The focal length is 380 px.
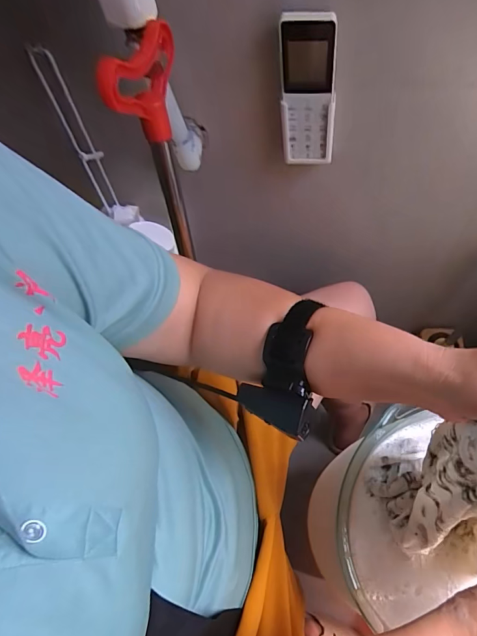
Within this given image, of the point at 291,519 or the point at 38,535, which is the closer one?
the point at 38,535

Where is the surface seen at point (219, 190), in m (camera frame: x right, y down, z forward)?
(-0.016, -0.184, 0.655)

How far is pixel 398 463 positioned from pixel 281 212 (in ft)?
1.442

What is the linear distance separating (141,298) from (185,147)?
27.1cm

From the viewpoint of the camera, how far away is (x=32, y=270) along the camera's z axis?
24.0cm

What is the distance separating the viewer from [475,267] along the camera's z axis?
2.172ft

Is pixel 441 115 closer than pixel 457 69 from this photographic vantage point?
No

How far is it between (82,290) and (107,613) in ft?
0.634

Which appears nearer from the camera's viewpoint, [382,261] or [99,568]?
[99,568]

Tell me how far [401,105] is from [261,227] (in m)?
0.289

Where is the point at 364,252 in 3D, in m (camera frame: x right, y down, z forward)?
(0.241, -0.110, 0.706)

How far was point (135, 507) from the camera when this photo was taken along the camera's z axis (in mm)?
242

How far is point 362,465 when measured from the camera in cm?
46.2

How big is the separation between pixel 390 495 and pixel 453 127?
0.463 m

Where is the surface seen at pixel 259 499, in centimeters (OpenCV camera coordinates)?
(2.8, 21.7, 41.7)

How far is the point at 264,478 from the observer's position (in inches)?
17.22

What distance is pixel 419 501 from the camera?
1.108 feet

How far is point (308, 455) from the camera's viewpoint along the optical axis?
0.932 metres

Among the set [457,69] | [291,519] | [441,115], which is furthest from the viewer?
[291,519]

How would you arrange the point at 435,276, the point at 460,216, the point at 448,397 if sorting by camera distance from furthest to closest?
1. the point at 435,276
2. the point at 460,216
3. the point at 448,397

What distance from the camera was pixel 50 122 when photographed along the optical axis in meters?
0.532

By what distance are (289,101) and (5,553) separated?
47.5cm

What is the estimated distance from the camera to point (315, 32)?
0.410 m
